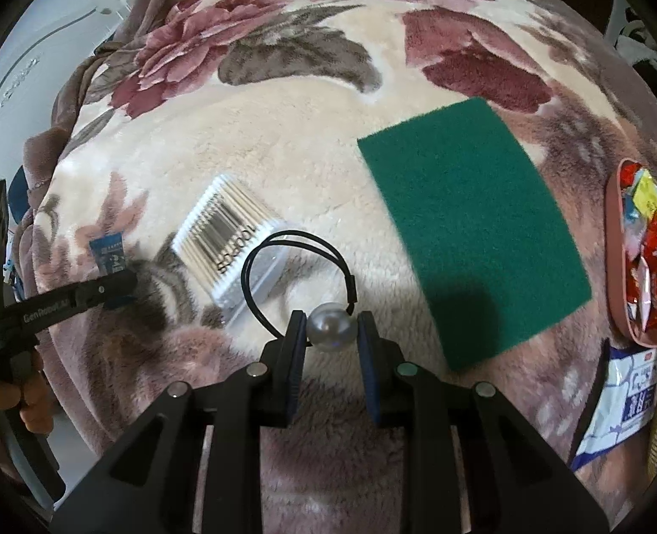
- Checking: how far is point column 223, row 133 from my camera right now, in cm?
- 20cm.
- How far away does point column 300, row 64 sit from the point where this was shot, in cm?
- 22cm.
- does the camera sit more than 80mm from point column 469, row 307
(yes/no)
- Yes.
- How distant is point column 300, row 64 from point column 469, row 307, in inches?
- 11in.
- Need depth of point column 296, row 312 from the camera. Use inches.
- 5in.
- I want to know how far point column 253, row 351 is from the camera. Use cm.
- 15cm.
